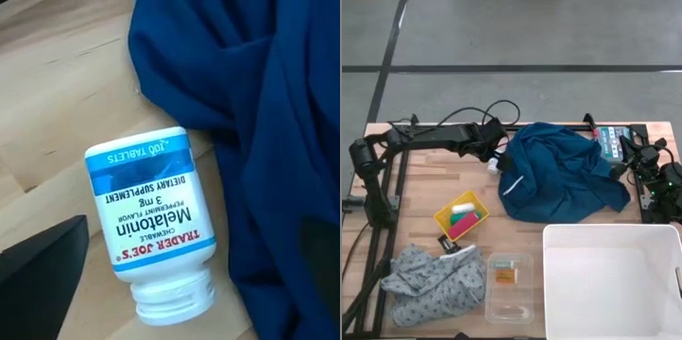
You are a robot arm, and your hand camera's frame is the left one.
Measured from the fingertips, the blue label located at (151, 227) is three centimetres away.
